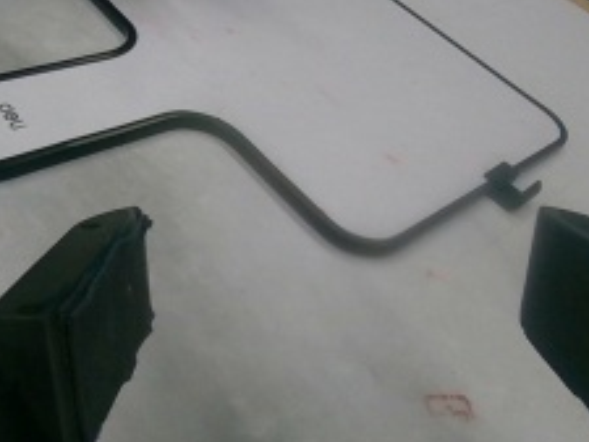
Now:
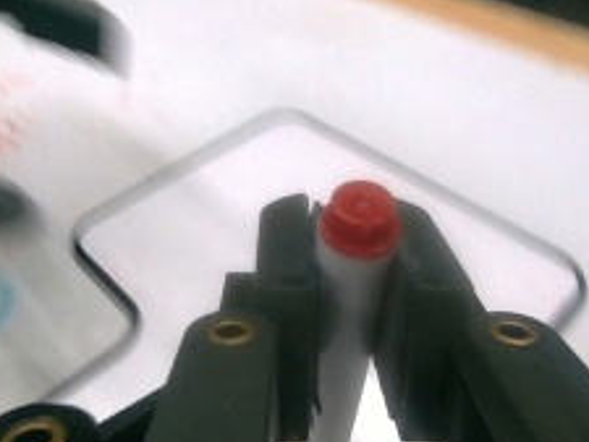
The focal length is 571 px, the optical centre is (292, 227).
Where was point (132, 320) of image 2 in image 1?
[128, 40]
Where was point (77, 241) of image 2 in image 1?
out of view
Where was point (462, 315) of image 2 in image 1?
on the gripper
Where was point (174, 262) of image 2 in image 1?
[176, 6]
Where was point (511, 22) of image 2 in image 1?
out of view
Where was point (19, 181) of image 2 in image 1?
out of view
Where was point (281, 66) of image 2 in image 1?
out of view
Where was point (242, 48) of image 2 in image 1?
out of view
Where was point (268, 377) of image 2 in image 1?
on the gripper
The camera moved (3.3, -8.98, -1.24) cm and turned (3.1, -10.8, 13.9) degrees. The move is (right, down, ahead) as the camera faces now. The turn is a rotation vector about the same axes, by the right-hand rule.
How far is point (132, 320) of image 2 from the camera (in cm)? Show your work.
In image 1: (128, 40)
Lens distortion: small
With the camera's turn undone = (128, 40) rotated by (-3.1, 10.8, -13.9) degrees = (206, 110)
Shift in y = 110 - 320 = -210 px
Pixels from centre = 110 - 227 = -117 px
Depth = (focal length × move down - pixels from centre × move ahead) / shift = (571 × (-8.98) - (-117) × (-1.24)) / (-210) = (-5127.58 - 145.08) / (-210) = -5272.66 / (-210) = 25.1 cm
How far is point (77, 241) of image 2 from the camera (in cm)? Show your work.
In image 1: out of view, so can't triangulate
Estimated depth ≈ 28.2 cm
